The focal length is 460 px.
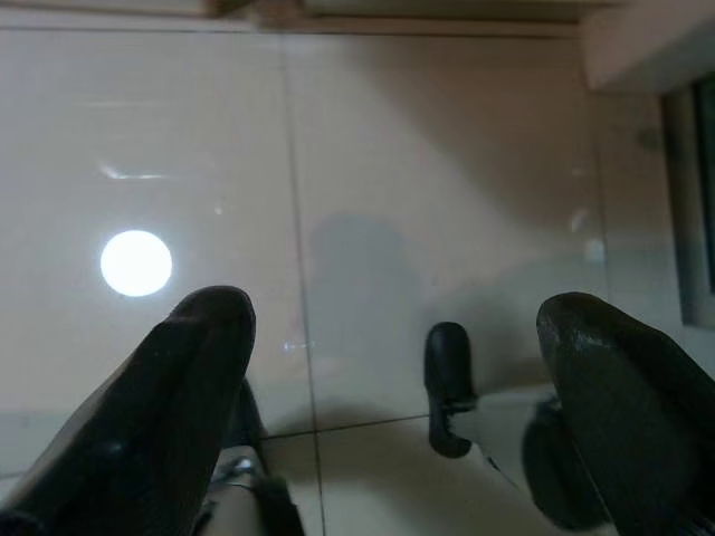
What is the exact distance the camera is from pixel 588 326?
83 mm

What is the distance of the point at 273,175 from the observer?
0.633m

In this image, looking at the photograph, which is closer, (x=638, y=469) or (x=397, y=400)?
(x=638, y=469)

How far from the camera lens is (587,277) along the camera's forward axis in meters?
0.748

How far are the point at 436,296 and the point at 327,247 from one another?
0.576 feet

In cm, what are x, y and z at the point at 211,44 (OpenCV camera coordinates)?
(-20.3, -30.4, 61.7)

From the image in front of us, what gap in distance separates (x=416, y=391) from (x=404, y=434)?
0.063 metres

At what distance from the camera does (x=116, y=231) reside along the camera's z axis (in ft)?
1.991

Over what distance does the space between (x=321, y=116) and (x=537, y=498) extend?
0.528 meters

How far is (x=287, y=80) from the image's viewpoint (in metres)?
0.634

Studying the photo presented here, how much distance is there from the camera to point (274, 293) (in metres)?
0.633

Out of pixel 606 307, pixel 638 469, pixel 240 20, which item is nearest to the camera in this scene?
pixel 638 469

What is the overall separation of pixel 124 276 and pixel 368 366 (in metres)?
0.355

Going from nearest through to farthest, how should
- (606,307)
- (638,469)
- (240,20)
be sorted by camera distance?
(638,469) < (606,307) < (240,20)

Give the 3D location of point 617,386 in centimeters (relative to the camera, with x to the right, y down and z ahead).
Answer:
(4.2, 2.0, 7.5)

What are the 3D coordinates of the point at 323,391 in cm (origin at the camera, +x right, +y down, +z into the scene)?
(-5.3, 17.6, 64.3)

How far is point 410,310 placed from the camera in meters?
0.665

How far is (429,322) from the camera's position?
67.1 cm

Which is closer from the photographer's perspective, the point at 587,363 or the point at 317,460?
the point at 587,363

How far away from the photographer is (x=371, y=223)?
2.149ft

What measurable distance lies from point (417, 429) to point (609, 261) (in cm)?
42.6

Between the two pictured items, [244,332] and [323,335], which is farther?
[323,335]

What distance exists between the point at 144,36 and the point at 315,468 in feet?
2.077
